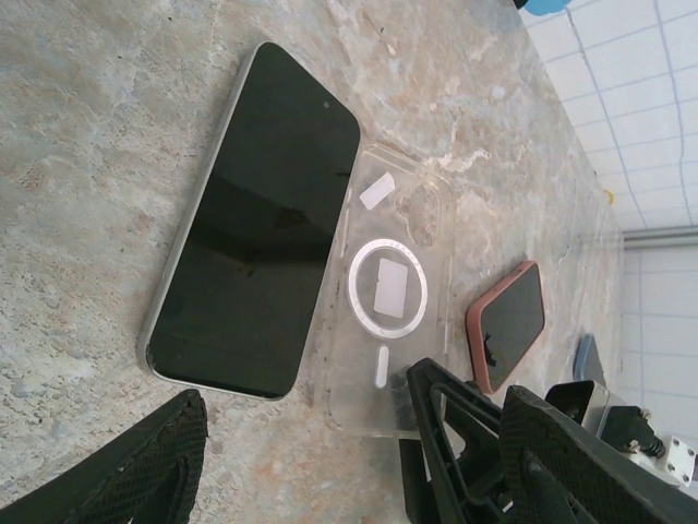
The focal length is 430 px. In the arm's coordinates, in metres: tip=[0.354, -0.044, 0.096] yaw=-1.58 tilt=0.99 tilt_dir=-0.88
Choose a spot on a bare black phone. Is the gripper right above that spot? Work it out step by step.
Bare black phone: pixel (262, 218)
Going straight down, the gripper lands at: (174, 373)
Offset right in the picture ≈ 0.035 m
Offset up in the picture ≈ 0.059 m
Picture right, in the arm's axes = (cos(yaw), sin(yaw)) = (cos(-1.58), sin(-1.58)) = (-0.009, -1.000)
Picture up, in the arm's axes = (-sin(yaw), cos(yaw)) = (1.000, -0.009)
Move = offset right × picture right + offset up × picture up = 0.035 × (-0.009, -1.000) + 0.059 × (1.000, -0.009) = (0.059, -0.036) m
Goal = tip + move = (0.354, -0.044) + (0.059, -0.036) = (0.413, -0.080) m
Length of the move = √(0.059² + (-0.036)²) = 0.069 m
Lined up (within 0.02 m)? 0.069 ≥ 0.02, so no
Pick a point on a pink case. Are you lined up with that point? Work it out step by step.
Pink case: pixel (507, 322)
Going straight down, the gripper lands at: (174, 373)
Offset right in the picture ≈ 0.285 m
Offset up in the picture ≈ 0.007 m
Picture right, in the arm's axes = (cos(yaw), sin(yaw)) = (cos(-1.58), sin(-1.58)) = (-0.009, -1.000)
Picture up, in the arm's axes = (-sin(yaw), cos(yaw)) = (1.000, -0.009)
Move = offset right × picture right + offset up × picture up = 0.285 × (-0.009, -1.000) + 0.007 × (1.000, -0.009) = (0.004, -0.285) m
Goal = tip + move = (0.354, -0.044) + (0.004, -0.285) = (0.358, -0.329) m
Length of the move = √(0.004² + (-0.285)²) = 0.285 m
Lined up (within 0.02 m)? 0.285 ≥ 0.02, so no
